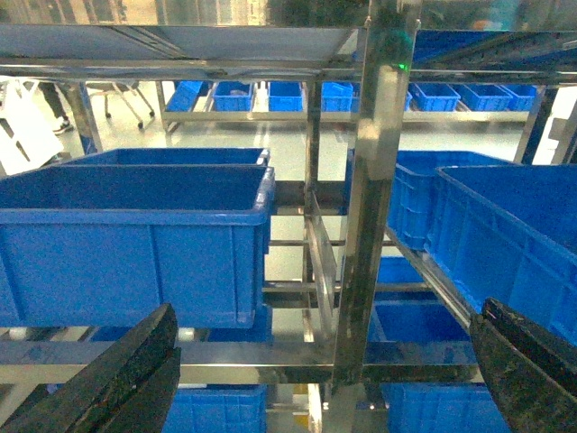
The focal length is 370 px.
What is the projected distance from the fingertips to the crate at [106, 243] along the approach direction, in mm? 304
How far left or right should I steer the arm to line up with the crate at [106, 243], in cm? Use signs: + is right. -24.4
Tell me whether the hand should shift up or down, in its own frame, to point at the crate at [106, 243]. down
